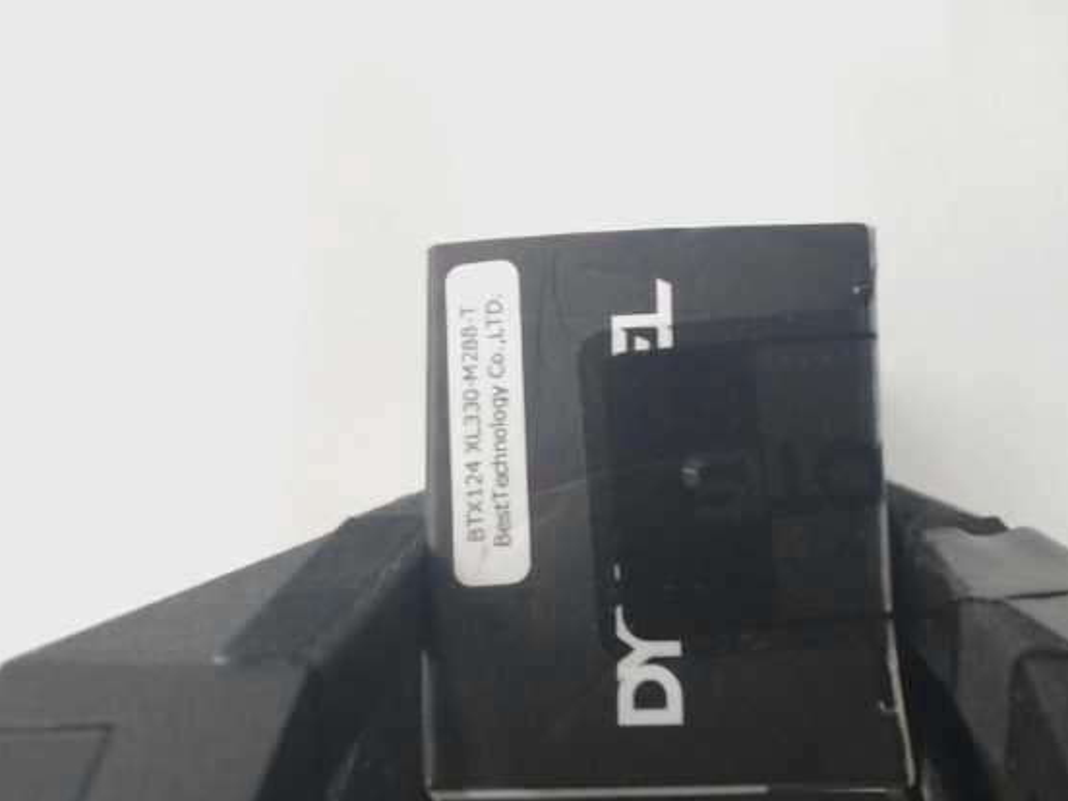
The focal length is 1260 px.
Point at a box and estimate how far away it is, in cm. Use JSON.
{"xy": [658, 536], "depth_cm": 12.7}
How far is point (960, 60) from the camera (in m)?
0.19
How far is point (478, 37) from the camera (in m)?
0.20
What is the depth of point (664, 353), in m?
0.13
